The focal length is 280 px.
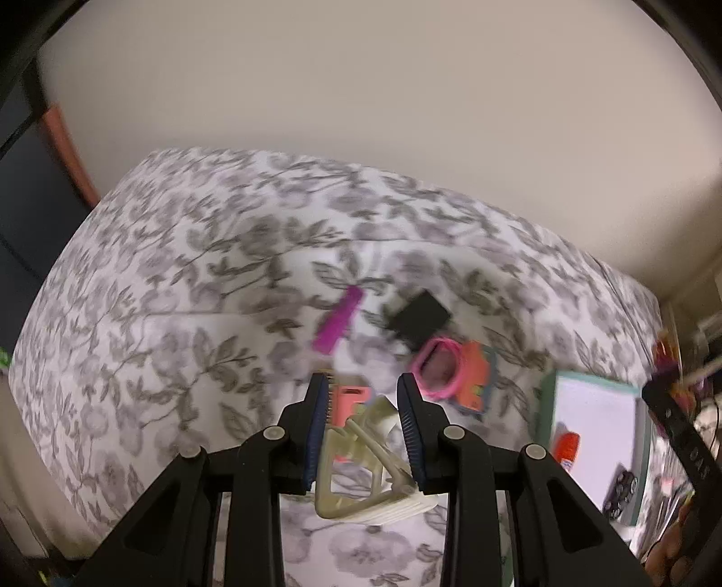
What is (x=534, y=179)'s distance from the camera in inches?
13.19

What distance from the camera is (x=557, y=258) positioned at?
351 mm

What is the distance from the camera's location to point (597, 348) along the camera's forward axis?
28.5 centimetres

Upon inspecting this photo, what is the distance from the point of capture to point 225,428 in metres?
0.234

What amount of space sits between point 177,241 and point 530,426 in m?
0.523

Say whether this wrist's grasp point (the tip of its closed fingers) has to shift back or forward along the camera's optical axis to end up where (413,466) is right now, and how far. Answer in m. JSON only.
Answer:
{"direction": "back", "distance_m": 0.056}

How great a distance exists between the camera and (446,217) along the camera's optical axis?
0.371 metres

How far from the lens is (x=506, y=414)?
250 millimetres

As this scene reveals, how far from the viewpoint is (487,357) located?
26.0cm

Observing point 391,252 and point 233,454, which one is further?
point 391,252

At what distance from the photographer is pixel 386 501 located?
0.084m

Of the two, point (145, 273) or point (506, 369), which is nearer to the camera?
point (506, 369)

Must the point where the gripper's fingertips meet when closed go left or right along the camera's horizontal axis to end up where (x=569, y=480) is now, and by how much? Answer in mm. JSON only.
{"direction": "right", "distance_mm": 57}

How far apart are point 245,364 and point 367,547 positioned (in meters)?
0.221

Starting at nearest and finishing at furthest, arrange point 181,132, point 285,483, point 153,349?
point 285,483, point 153,349, point 181,132

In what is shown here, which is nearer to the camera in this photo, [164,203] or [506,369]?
[506,369]

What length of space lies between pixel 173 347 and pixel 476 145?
489 millimetres

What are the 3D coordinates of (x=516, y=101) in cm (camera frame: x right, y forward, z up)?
(21.4, 25.2, 28.4)

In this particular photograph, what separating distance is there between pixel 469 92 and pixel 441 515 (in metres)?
0.504

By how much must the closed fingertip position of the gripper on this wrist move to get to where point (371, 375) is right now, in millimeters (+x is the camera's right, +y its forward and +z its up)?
(12, 137, -29)

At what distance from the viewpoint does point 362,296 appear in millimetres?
300

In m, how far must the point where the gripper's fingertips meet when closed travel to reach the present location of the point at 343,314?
0.160

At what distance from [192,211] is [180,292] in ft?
0.519

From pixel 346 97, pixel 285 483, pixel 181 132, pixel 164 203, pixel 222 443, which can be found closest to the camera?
pixel 285 483

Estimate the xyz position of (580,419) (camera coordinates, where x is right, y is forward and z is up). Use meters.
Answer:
(0.271, 0.239, -0.134)

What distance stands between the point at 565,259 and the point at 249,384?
47.9 centimetres

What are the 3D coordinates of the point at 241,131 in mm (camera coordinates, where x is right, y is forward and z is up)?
(-237, 434, 357)
